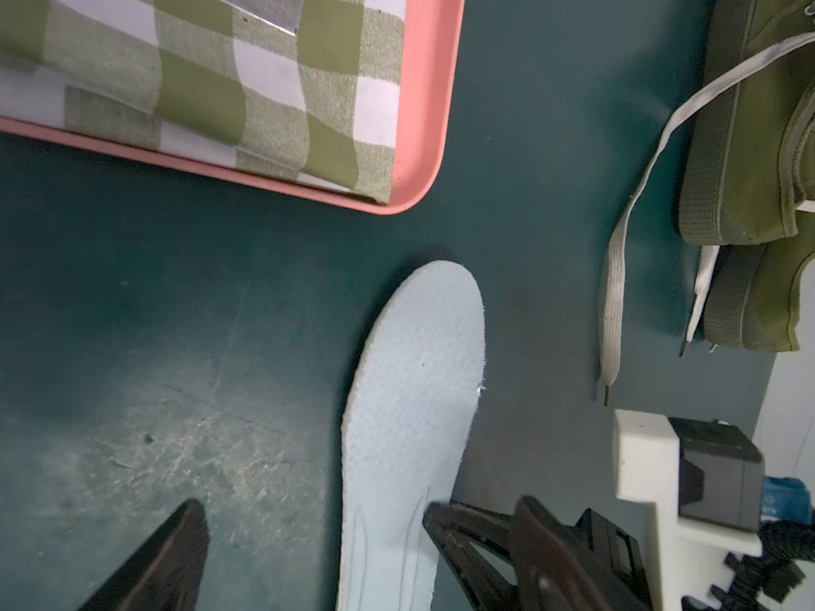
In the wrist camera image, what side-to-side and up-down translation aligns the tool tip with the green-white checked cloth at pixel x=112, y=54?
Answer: left by 6.6 centimetres; up by 9.7 centimetres
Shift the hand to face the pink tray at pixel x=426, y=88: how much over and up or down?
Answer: right by 3.3 centimetres; up by 9.1 centimetres
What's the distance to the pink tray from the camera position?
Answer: about 18.8 centimetres
